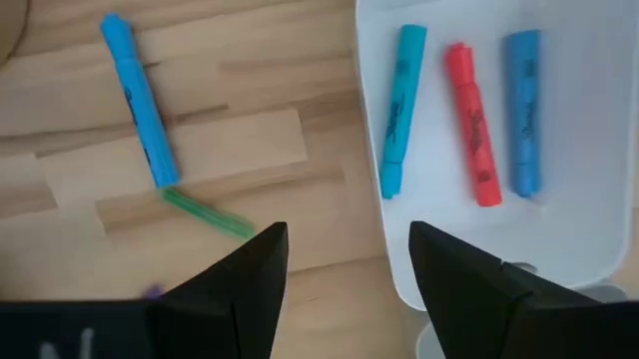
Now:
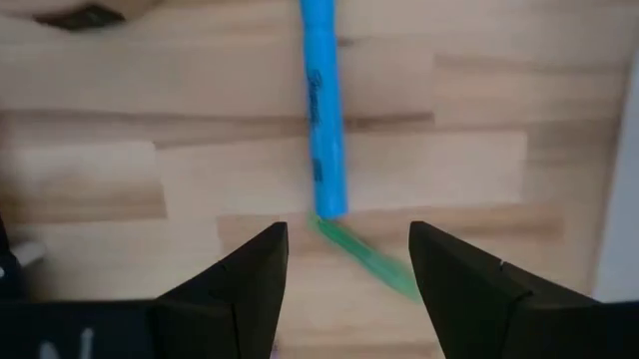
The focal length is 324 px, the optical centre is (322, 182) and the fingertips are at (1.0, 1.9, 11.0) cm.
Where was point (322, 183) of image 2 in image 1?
[151, 165]
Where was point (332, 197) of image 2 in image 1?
[159, 174]
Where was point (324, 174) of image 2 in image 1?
[151, 158]
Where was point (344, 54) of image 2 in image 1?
[154, 72]
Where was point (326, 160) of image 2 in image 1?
[150, 148]
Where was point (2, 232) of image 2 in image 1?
out of view
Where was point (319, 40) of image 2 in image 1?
[125, 66]
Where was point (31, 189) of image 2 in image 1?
out of view
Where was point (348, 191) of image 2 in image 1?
[178, 168]
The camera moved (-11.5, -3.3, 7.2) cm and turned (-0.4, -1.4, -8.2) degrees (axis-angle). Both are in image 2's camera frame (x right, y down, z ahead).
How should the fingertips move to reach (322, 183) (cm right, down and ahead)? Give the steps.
Same point in image 1: (151, 165)
Lens distortion: small
With the camera's turn undone = (151, 165) rotated by (0.4, 1.4, 8.2) degrees = (165, 140)
Parallax in x = 165 − 322 = -157 px
Pixels from centre = 165 − 322 = -157 px
Depth = (focal length × move right − pixels from centre × move ahead) ÷ parallax = (324 × (-11.5) − (-157) × 7.2) ÷ (-157) = (-3726 − (-1130.4)) ÷ (-157) = -2595.6 ÷ (-157) = 16.5 cm
Right of the camera = (x − centre x) × depth ÷ focal length = (322 − 322) × 16.5 ÷ 324 = 0.0 cm
Down from the camera = (y − centre y) × depth ÷ focal length = (183 − 182) × 16.5 ÷ 324 = 0.1 cm
Offset = (right, down, depth) − fingertips = (0.0, 0.1, 16.5) − (1.0, 1.9, 11.0) = (-1.0, -1.8, 5.5) cm
Is that point where the fingertips would close? no
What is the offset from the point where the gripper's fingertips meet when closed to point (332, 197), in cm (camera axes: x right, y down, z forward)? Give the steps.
Same point in image 1: (159, 174)
Lens distortion: small
With the camera's turn undone = (159, 174) rotated by (0.4, 1.4, 8.2) degrees = (172, 150)
Parallax in x = 172 − 332 = -160 px
Pixels from centre = 172 − 322 = -150 px
Depth = (focal length × move right − pixels from centre × move ahead) ÷ parallax = (324 × (-11.5) − (-150) × 7.2) ÷ (-160) = (-3726 − (-1080)) ÷ (-160) = -2646 ÷ (-160) = 16.5 cm
Right of the camera = (x − centre x) × depth ÷ focal length = (332 − 322) × 16.5 ÷ 324 = 0.5 cm
Down from the camera = (y − centre y) × depth ÷ focal length = (197 − 182) × 16.5 ÷ 324 = 0.8 cm
Offset = (right, down, depth) − fingertips = (0.5, 0.8, 16.5) − (1.0, 1.9, 11.0) = (-0.5, -1.1, 5.5) cm
Is that point where the fingertips would close? no
